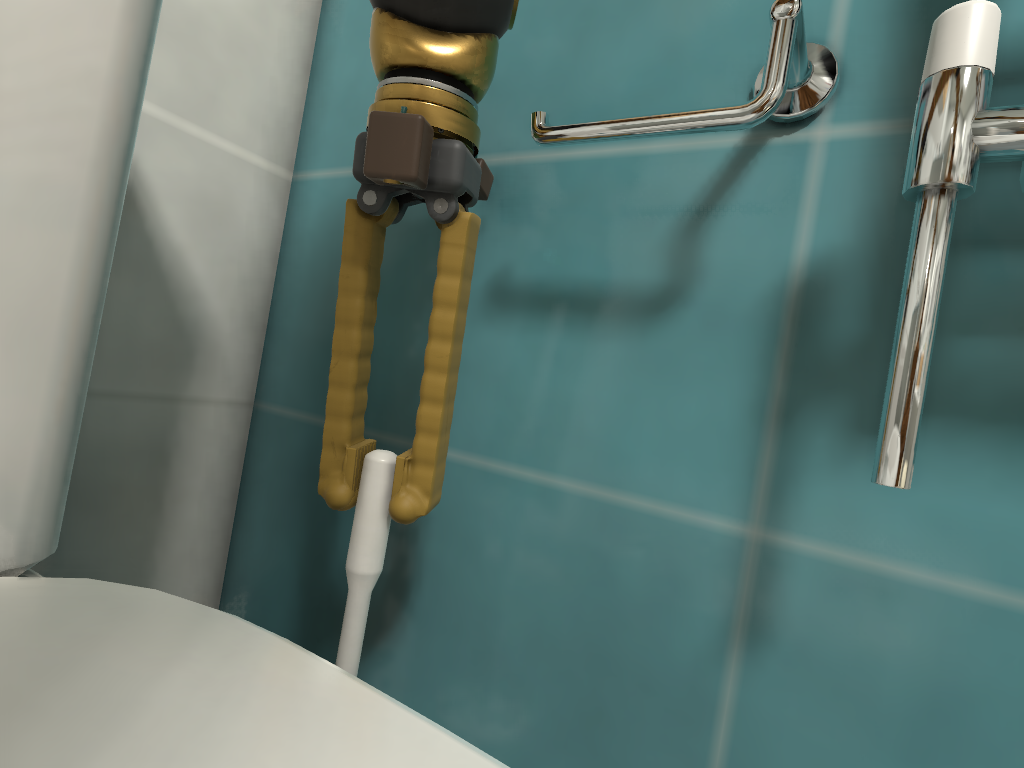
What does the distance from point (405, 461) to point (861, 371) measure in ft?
0.900

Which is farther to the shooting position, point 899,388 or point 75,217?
point 75,217

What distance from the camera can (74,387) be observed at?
0.307 m

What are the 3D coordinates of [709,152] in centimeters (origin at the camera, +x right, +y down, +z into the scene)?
(13.2, -15.5, 37.3)

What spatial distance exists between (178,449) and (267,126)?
1.092ft

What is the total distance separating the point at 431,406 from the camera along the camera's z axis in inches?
13.75

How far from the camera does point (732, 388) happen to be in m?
0.352

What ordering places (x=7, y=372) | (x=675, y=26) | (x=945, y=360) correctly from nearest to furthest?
(x=7, y=372)
(x=945, y=360)
(x=675, y=26)

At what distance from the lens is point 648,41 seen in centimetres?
40.3

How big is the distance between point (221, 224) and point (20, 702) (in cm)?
48.1

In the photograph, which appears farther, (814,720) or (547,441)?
(547,441)

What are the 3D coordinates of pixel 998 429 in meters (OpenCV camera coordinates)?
(0.249, 0.023, 0.285)

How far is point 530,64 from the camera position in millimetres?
453

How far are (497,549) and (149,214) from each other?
16.27 inches

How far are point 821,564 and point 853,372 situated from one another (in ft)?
0.365

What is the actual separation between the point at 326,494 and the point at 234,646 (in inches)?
6.36

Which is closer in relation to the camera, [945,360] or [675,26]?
[945,360]

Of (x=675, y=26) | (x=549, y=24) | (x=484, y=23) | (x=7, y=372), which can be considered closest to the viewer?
(x=7, y=372)

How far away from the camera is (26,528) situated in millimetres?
295

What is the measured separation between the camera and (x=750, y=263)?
1.160 ft

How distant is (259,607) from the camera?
1.841 feet

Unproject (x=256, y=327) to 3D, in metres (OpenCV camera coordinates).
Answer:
(-0.268, -0.059, 0.586)

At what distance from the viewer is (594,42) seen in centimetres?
42.5
